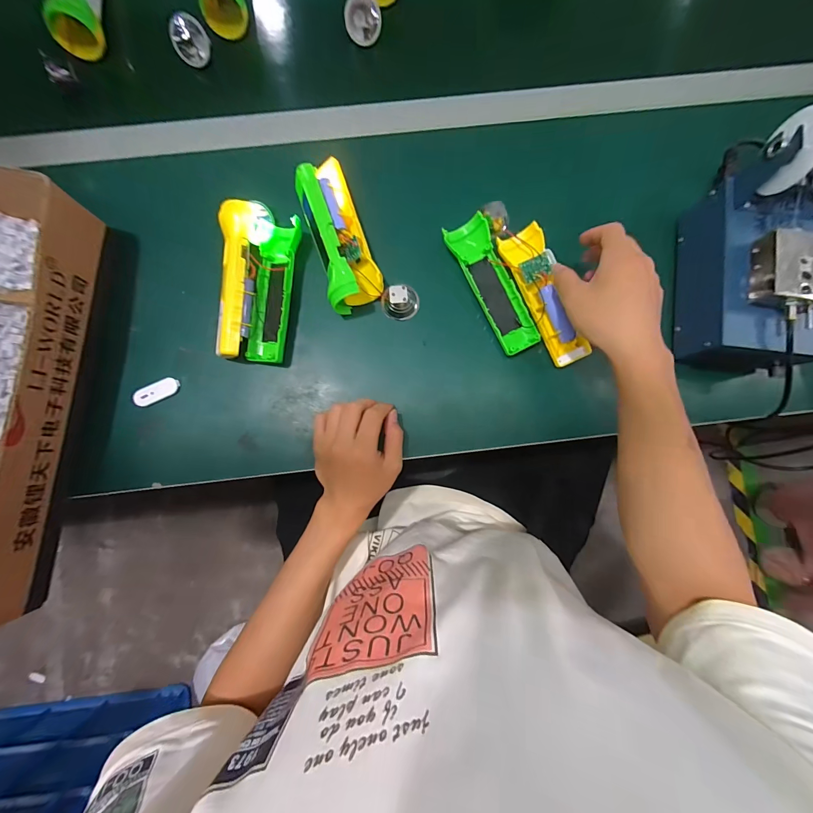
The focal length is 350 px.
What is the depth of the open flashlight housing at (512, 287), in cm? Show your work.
Edges: (479, 211), (565, 367)
True span ≈ 20.2 cm
Apparent span = √((565 − 479)² + (367 − 211)²) = 178 px
Distance from the camera = focal length × true span ÷ apparent span = 350 × 20.2 ÷ 178 = 39.7 cm
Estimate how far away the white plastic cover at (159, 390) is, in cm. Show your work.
Edges: (132, 402), (179, 381)
True span ≈ 5.8 cm
Apparent span = √((179 − 132)² + (402 − 381)²) = 51 px
Distance from the camera = focal length × true span ÷ apparent span = 350 × 5.8 ÷ 51 = 39.8 cm
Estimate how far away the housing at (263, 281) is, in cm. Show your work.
Edges: (253, 200), (233, 360)
True span ≈ 17.9 cm
Apparent span = √((253 − 233)² + (360 − 200)²) = 161 px
Distance from the camera = focal length × true span ÷ apparent span = 350 × 17.9 ÷ 161 = 38.9 cm
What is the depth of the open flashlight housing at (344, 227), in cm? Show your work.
Edges: (305, 163), (351, 314)
True span ≈ 17.9 cm
Apparent span = √((351 − 305)² + (314 − 163)²) = 158 px
Distance from the camera = focal length × true span ÷ apparent span = 350 × 17.9 ÷ 158 = 39.7 cm
